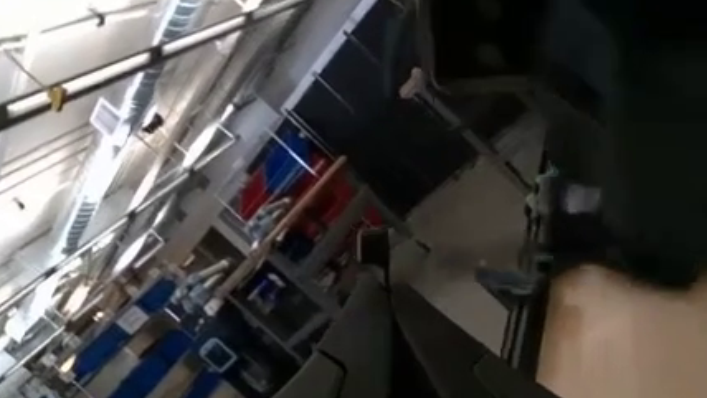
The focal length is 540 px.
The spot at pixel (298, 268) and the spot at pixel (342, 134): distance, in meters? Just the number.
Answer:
1.61
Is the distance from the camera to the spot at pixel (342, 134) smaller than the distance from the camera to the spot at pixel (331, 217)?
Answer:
no
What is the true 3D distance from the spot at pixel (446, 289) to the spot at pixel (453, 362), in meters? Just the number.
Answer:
3.02
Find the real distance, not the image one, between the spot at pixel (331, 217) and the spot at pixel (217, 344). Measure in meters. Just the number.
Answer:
1.17
